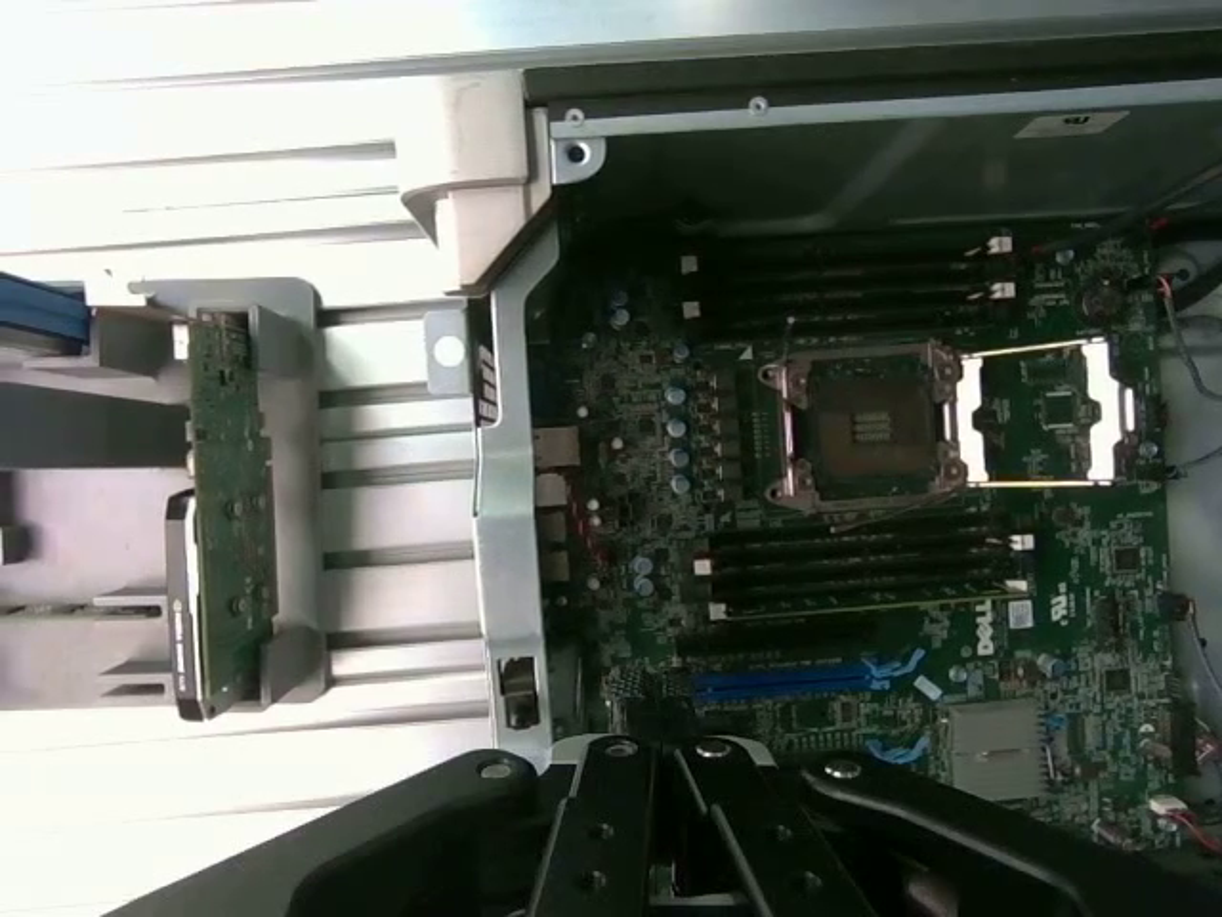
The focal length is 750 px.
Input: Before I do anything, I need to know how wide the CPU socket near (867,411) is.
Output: approx. 8.1 centimetres
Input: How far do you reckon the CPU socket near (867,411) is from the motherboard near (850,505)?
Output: approx. 4.5 centimetres
